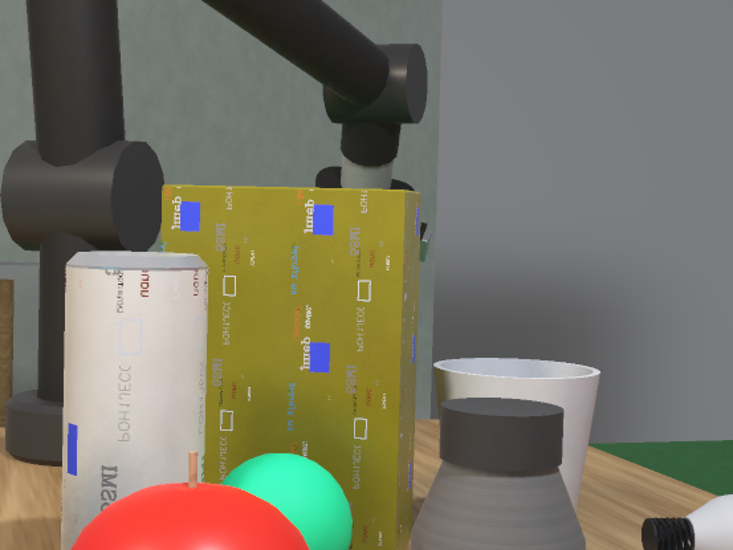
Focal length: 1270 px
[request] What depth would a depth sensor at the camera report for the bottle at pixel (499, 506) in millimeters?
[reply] 301
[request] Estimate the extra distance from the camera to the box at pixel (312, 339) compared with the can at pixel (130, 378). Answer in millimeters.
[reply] 89
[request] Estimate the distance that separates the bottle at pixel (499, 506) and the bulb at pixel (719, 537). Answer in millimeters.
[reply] 266
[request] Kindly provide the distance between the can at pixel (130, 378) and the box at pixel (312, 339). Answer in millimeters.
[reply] 109
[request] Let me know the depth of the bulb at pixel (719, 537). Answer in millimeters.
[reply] 536
